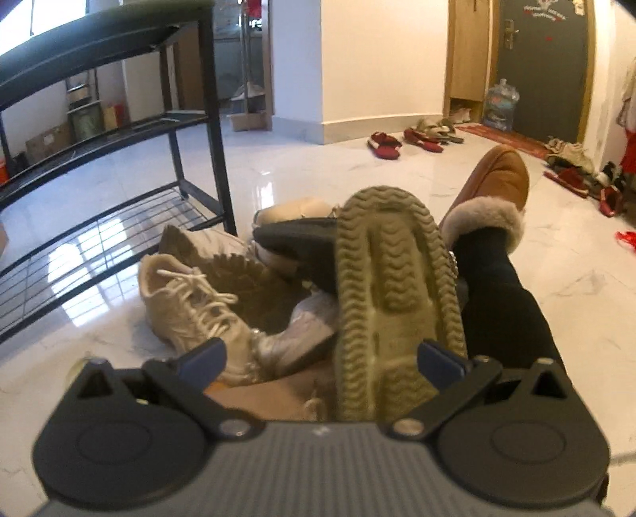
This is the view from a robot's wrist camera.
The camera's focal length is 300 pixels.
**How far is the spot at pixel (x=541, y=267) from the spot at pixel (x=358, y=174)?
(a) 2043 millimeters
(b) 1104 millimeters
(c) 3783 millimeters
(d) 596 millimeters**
d

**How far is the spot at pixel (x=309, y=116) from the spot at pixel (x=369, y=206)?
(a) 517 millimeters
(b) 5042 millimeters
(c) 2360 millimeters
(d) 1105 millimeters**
d

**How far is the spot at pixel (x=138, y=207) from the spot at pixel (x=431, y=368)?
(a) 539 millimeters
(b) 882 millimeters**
b

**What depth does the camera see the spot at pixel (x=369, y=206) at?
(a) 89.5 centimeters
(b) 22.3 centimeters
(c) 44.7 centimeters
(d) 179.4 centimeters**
b

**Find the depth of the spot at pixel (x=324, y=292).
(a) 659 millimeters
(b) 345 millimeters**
b

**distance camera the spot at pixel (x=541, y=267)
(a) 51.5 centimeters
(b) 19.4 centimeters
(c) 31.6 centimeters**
a

